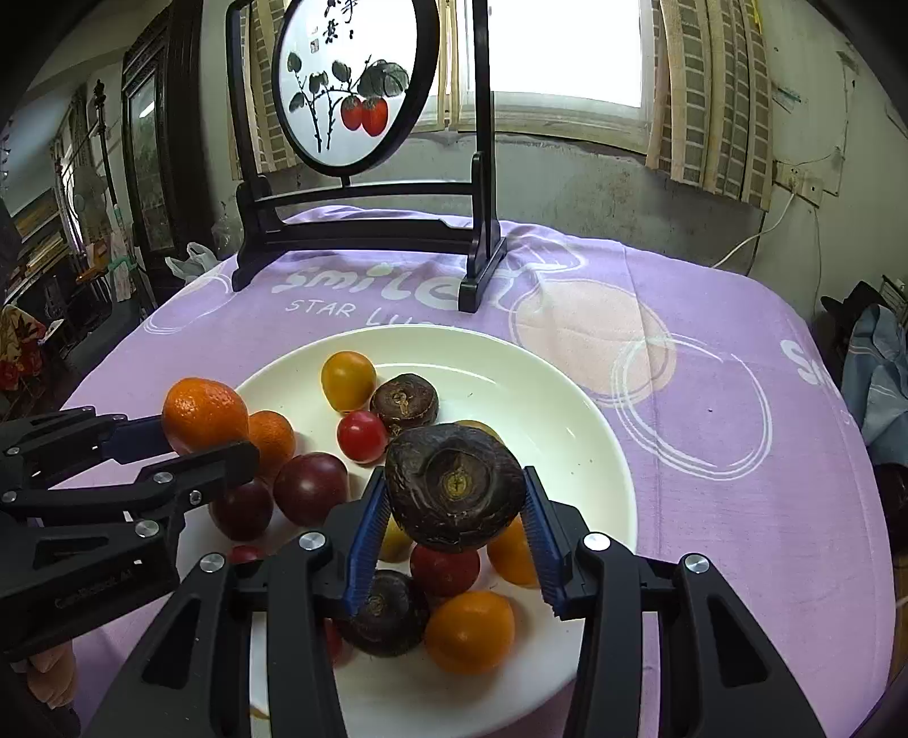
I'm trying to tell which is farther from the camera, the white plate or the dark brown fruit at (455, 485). the white plate
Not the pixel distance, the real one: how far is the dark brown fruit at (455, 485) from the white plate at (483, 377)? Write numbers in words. fourteen centimetres
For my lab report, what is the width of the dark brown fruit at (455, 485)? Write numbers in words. four centimetres
